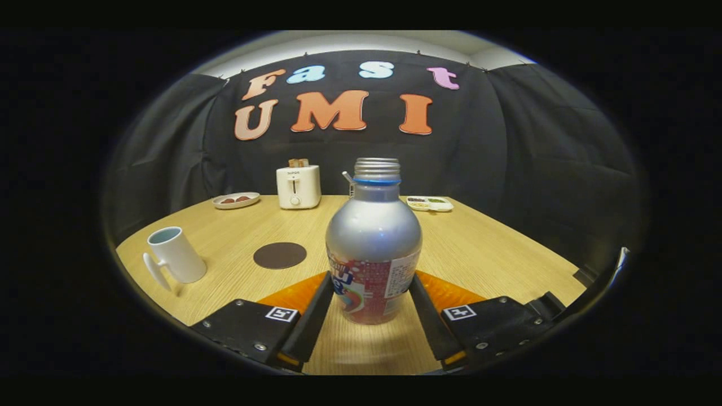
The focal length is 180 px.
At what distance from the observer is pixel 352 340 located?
122 millimetres

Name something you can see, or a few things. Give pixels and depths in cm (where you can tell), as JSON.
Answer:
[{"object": "white divided tray", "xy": [429, 203], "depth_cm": 58.0}, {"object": "silver bottle", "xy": [372, 236], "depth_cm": 10.2}, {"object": "dark round coaster", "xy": [280, 255], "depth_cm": 28.3}, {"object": "white toaster", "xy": [299, 186], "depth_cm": 52.8}, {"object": "wooden table", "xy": [485, 248], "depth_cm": 29.3}, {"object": "white cup", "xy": [174, 254]}]

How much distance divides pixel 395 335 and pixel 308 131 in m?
0.892

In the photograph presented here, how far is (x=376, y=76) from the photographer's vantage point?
26.16 inches

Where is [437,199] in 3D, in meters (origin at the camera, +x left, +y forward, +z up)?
(-0.262, 0.630, 0.028)

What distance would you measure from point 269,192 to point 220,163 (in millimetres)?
445

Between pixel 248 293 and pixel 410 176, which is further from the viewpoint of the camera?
pixel 410 176

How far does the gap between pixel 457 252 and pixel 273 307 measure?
312 millimetres

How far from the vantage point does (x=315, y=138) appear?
773 millimetres

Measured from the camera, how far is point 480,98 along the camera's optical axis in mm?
643

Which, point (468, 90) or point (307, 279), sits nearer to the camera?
point (307, 279)

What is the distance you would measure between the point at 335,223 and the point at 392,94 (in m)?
0.857

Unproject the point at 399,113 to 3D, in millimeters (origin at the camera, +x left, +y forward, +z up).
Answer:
(-151, 726, 489)

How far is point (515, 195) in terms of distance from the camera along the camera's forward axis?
0.703 metres

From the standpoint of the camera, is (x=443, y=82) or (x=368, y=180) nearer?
(x=368, y=180)

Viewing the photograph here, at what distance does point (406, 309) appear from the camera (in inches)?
6.61

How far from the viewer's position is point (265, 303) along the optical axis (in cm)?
8.2

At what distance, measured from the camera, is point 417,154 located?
77.3 cm
